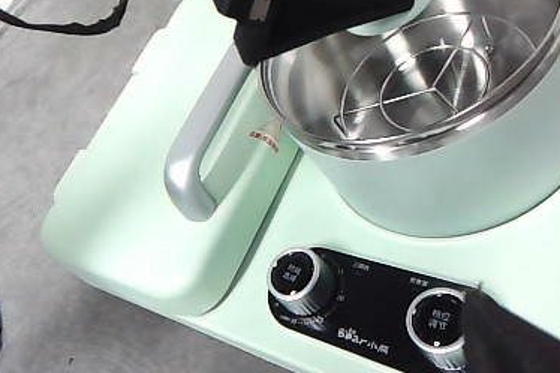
Does nudging the lid at (390,89) on its left side, as the camera sees it, move it closer or farther, relative to the knob at (303,285)?
A. farther
B. closer
A
Which of the lid at (390,89) or the knob at (303,285) does not have the other one to its left, from the camera's view?
A. the lid
B. the knob
B
If the image is revealed gradually from the bottom up, which of the lid at (390,89) or the knob at (303,285) appears first?
A. the lid
B. the knob
B
